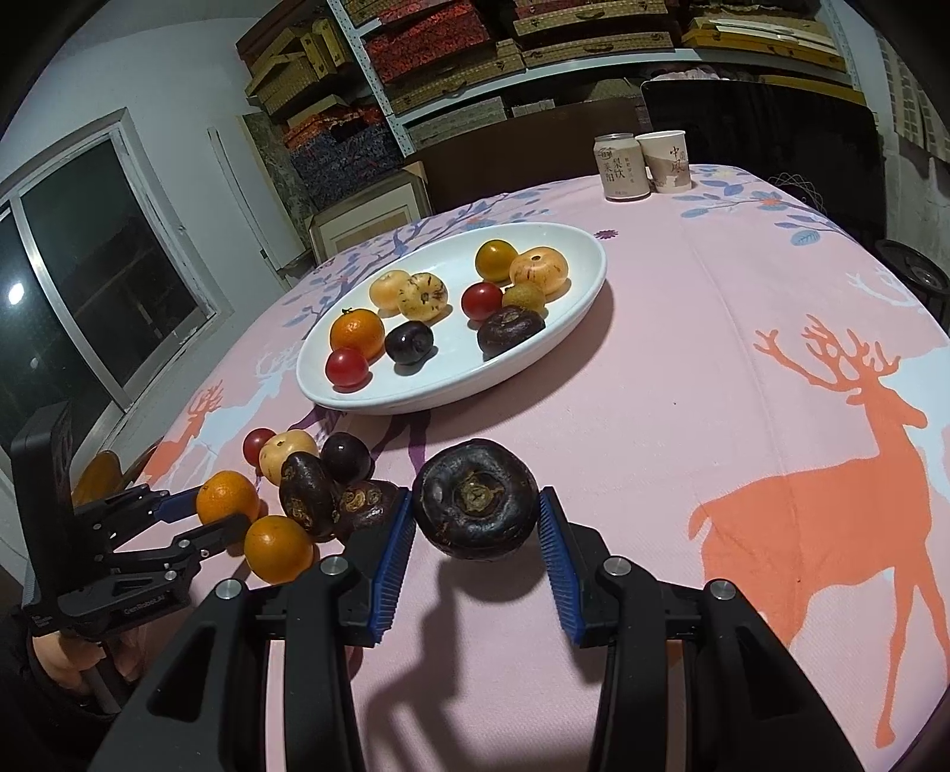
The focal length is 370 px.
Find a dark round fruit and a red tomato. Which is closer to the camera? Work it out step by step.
Dark round fruit: pixel (473, 494), depth ≈ 11.6 cm
Red tomato: pixel (483, 299), depth ≈ 24.9 cm
Compare the depths: 11.6 < 24.9
Answer: dark round fruit
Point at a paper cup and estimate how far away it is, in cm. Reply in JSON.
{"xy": [664, 148], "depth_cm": 33.6}
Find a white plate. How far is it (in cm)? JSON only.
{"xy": [466, 376], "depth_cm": 17.8}
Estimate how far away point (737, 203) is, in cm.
29.8
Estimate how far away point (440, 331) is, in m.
0.28
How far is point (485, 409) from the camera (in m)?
0.21
